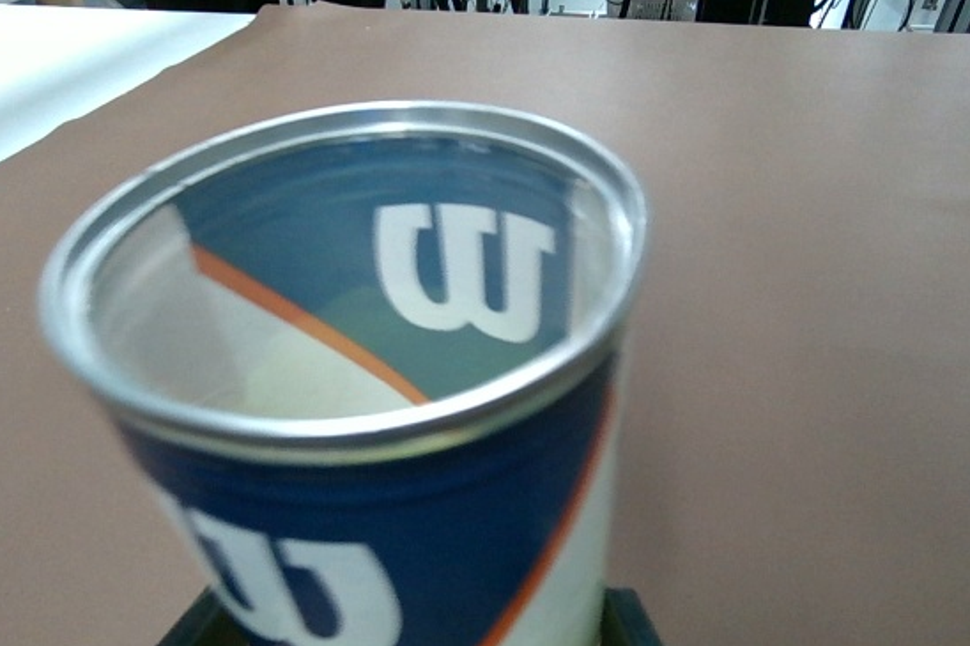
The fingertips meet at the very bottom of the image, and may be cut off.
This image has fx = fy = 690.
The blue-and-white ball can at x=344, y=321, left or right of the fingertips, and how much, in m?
0.016 m to the left
